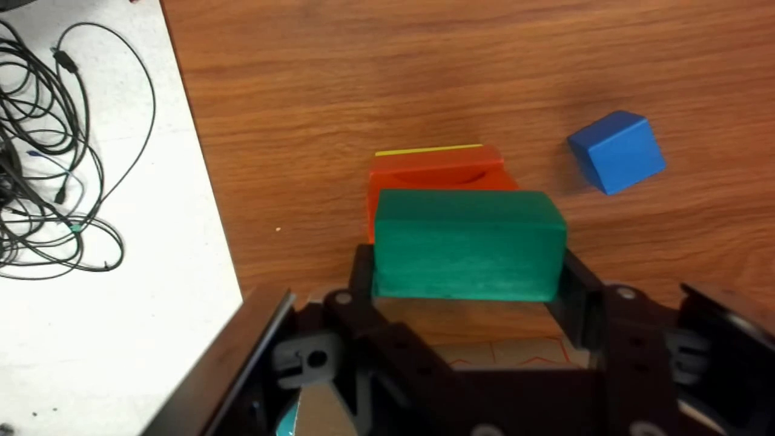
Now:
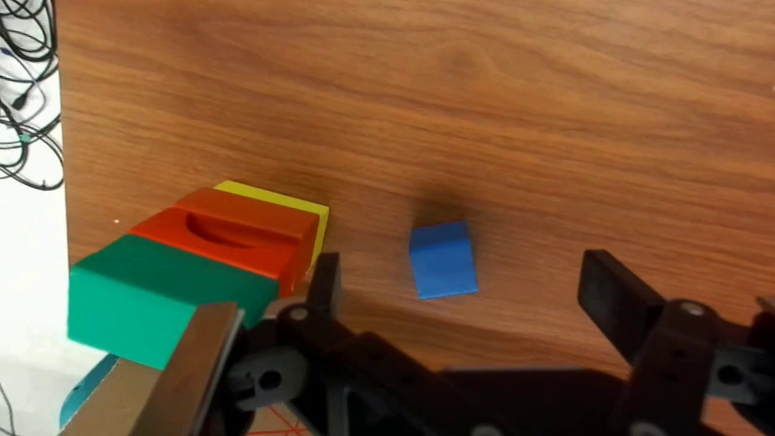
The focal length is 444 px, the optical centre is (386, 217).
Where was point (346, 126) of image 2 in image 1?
[479, 59]
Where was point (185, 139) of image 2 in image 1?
[326, 127]
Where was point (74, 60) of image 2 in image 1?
[203, 87]
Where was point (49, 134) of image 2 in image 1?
[97, 217]
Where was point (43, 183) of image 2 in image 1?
[105, 264]
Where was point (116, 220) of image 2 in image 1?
[277, 228]
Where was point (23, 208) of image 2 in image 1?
[94, 293]
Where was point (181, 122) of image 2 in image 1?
[318, 111]
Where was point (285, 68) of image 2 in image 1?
[407, 22]
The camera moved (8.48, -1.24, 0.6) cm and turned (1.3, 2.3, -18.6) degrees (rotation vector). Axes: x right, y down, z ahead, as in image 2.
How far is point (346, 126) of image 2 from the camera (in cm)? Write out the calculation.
Same point in image 1: (479, 59)
Lens distortion: small
With the camera's turn undone = (479, 59) rotated by (-1.3, -2.3, 18.6) degrees = (503, 106)
Parallax in x = 503 − 346 = 157 px
Pixels from centre = 503 − 386 = 117 px
Depth = (focal length × move right − pixels from centre × move ahead) ÷ parallax = (444 × 8.48 − 117 × 0.6) ÷ 157 = (3765.12 − 70.2) ÷ 157 = 3694.92 ÷ 157 = 23.5 cm
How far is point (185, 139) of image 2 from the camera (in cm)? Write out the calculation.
Same point in image 1: (326, 127)
Lens distortion: small
With the camera's turn undone = (326, 127) rotated by (-1.3, -2.3, 18.6) degrees = (339, 120)
Parallax in x = 339 − 185 = 154 px
Pixels from centre = 339 − 386 = -47 px
Depth = (focal length × move right − pixels from centre × move ahead) ÷ parallax = (444 × 8.48 − (-47) × 0.6) ÷ 154 = (3765.12 − (-28.2)) ÷ 154 = 3793.32 ÷ 154 = 24.6 cm
